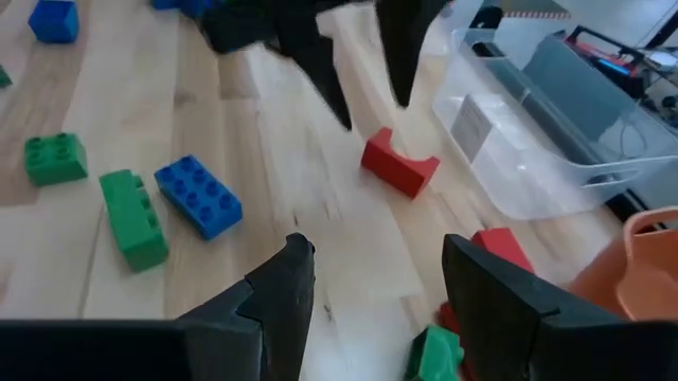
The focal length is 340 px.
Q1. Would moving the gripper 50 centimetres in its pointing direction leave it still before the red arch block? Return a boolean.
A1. false

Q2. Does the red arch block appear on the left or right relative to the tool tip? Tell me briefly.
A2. right

